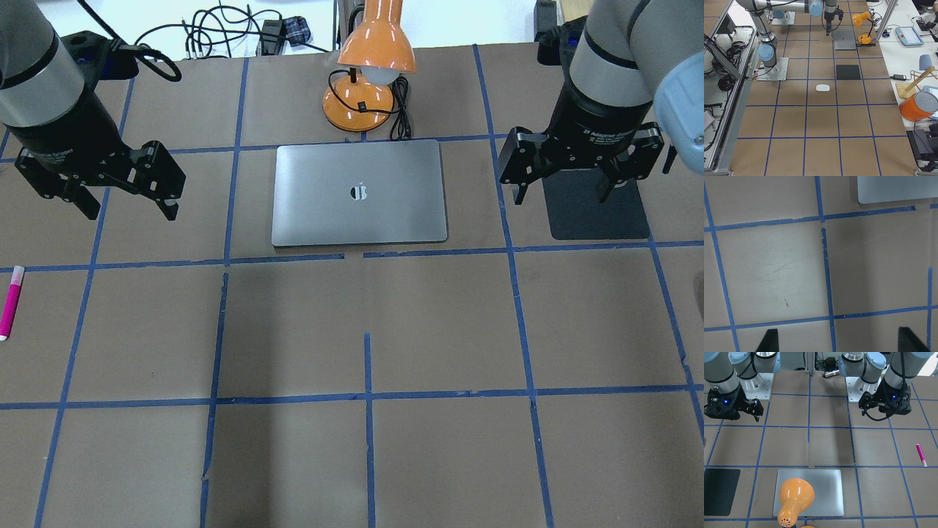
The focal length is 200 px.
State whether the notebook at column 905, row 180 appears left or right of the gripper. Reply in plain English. I'm going with right.
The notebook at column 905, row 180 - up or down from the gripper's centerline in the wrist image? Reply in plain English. Up, in the image.
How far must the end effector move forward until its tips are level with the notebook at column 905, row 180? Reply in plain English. 27.4 centimeters in the pointing direction.
